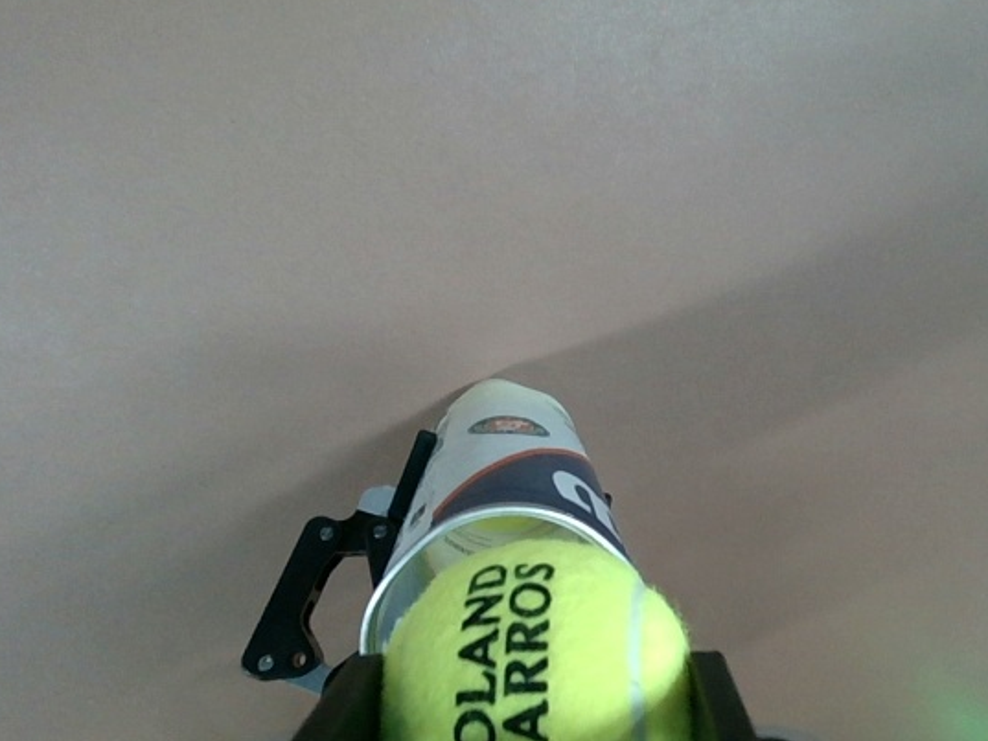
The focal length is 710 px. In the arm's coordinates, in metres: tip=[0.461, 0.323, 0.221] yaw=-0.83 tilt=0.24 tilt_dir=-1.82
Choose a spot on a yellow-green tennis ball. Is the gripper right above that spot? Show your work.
Yellow-green tennis ball: at (536, 692)
Spot straight below the gripper: (536, 679)
Gap right in the picture ≈ -0.002 m
Gap up in the picture ≈ 0.020 m
Picture right, in the arm's axes = (cos(yaw), sin(yaw)) = (cos(-0.83), sin(-0.83)) = (0.675, -0.738)
Picture up, in the arm's axes = (-sin(yaw), cos(yaw)) = (0.738, 0.675)
Move = gap right × picture right + gap up × picture up = -0.002 × (0.675, -0.738) + 0.020 × (0.738, 0.675) = (0.013, 0.015) m
New position = tip + move = (0.461, 0.323) + (0.013, 0.015) = (0.474, 0.338) m
Distance to move = √(0.013² + 0.015²) = 0.01985 m
Lined up (within 0.02 m)? 0.01985 < 0.02, so yes
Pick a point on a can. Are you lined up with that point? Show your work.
Can: at (508, 473)
Spot straight below the gripper: (536, 679)
Gap right in the picture ≈ -0.002 m
Gap up in the picture ≈ 0.029 m
Picture right, in the arm's axes = (cos(yaw), sin(yaw)) = (cos(-0.83), sin(-0.83)) = (0.675, -0.738)
Picture up, in the arm's axes = (-sin(yaw), cos(yaw)) = (0.738, 0.675)
Move = gap right × picture right + gap up × picture up = -0.002 × (0.675, -0.738) + 0.029 × (0.738, 0.675) = (0.020, 0.021) m
New position = tip + move = (0.461, 0.323) + (0.020, 0.021) = (0.481, 0.344) m
Distance to move = √(0.020² + 0.021²) = 0.029 m
Lined up (within 0.02 m)? 0.029 ≥ 0.02, so no
